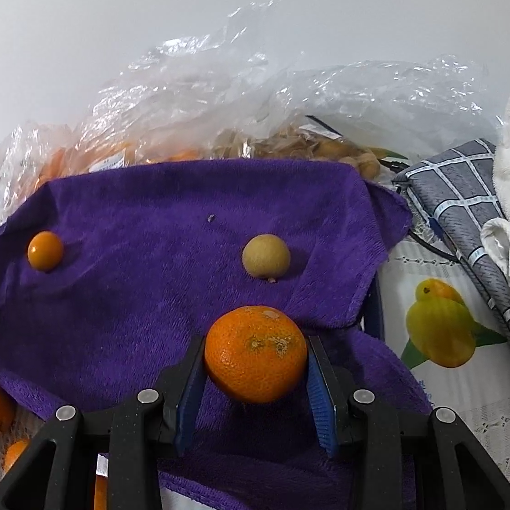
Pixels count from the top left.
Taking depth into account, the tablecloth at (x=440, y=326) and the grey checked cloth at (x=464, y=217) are 7.7 cm apart.
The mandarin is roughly 3.9 cm across.
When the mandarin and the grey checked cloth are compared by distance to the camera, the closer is the mandarin.
